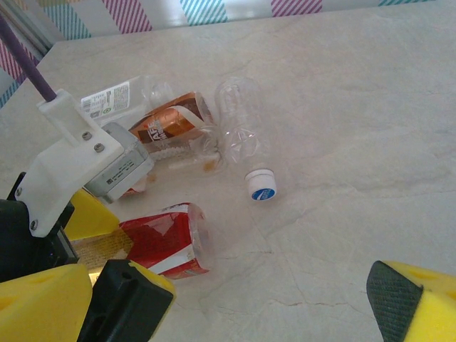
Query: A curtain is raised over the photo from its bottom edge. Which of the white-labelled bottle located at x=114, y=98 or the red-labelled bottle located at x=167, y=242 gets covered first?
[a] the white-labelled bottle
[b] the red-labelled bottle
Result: b
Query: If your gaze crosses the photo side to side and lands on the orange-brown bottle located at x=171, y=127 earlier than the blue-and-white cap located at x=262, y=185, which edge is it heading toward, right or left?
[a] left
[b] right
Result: b
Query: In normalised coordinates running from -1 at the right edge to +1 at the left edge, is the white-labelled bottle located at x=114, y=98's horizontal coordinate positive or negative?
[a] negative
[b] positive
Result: b
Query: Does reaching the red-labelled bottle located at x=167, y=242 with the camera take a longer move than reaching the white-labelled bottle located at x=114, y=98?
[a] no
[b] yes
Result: a
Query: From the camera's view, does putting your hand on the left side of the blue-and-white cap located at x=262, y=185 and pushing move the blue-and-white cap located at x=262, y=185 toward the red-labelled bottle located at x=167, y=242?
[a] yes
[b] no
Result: b
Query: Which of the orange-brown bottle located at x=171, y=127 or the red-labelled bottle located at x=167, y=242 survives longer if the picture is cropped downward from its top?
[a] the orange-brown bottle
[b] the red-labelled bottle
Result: b
